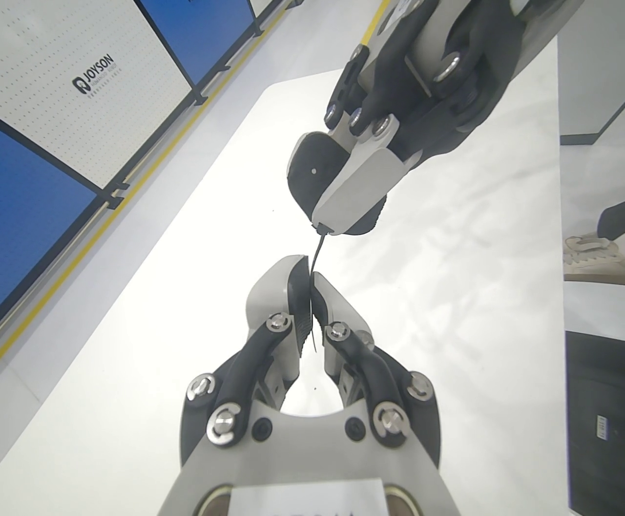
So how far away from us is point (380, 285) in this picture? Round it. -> That's 26 cm.
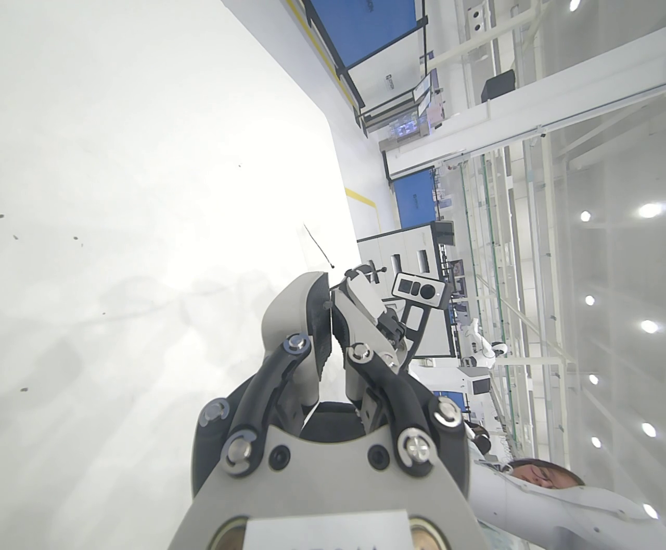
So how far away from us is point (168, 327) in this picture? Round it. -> That's 19 cm.
